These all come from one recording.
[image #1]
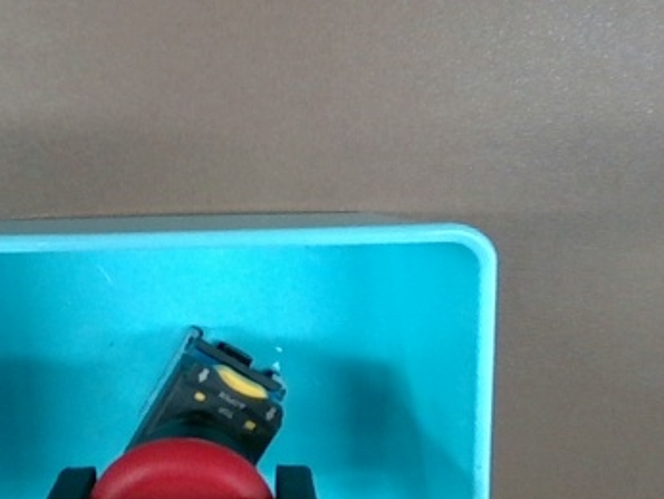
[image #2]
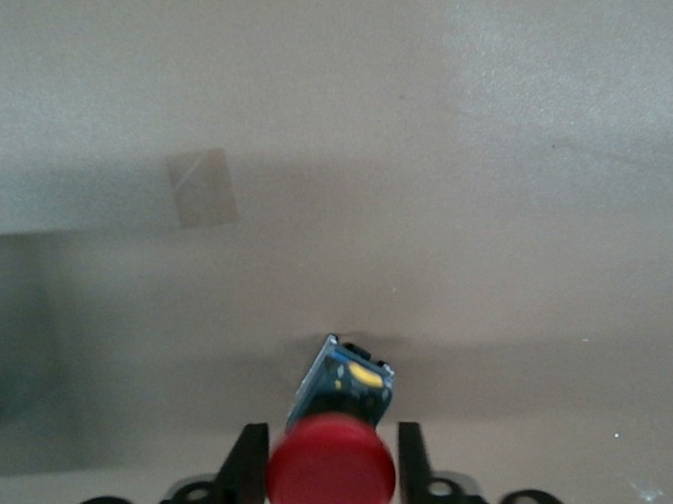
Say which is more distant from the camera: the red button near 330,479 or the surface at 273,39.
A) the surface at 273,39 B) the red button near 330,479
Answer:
A
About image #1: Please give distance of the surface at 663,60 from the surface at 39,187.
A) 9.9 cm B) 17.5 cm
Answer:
B
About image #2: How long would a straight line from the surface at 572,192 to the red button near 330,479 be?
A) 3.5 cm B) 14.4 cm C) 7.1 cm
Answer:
B
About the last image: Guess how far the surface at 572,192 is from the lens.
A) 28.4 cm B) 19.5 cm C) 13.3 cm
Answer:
B
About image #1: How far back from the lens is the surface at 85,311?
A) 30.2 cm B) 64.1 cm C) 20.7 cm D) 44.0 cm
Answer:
C
